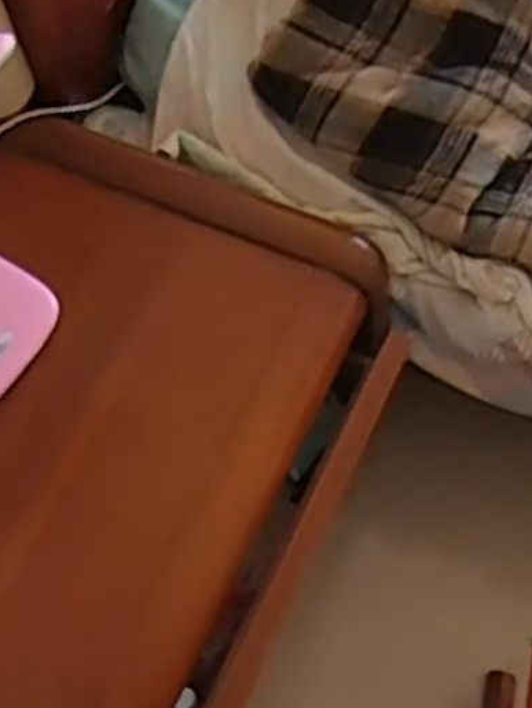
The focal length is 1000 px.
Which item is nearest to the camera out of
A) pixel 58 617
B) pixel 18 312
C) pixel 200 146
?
pixel 58 617

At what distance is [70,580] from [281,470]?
0.214 metres

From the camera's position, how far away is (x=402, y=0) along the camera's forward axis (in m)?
0.955

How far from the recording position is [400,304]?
1.026 metres

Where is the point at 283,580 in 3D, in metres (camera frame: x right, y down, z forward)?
(0.016, 0.206, 0.893)

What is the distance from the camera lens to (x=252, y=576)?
3.268 feet

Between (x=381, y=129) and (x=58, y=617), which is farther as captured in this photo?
(x=381, y=129)

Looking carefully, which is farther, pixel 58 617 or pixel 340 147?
pixel 340 147

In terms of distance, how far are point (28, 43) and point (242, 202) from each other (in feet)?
0.807

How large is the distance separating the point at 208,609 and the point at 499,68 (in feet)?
1.848

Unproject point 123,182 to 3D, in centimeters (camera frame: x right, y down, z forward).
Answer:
(-13.6, -16.2, 97.0)

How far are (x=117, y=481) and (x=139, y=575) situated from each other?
85 millimetres

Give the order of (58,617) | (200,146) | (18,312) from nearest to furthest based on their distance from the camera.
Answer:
1. (58,617)
2. (18,312)
3. (200,146)

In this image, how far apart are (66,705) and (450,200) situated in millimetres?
569

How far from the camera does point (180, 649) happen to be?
32.67 inches

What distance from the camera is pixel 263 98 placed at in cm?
98.6

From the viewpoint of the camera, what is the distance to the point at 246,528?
87.7cm

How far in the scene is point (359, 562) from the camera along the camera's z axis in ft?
4.999

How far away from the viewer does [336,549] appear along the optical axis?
1.526 m

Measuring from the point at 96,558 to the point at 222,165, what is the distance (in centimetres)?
40.5

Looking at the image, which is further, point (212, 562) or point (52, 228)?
point (52, 228)

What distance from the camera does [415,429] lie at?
4.820 ft

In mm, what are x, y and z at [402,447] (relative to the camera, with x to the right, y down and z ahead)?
(201, 139, 1480)
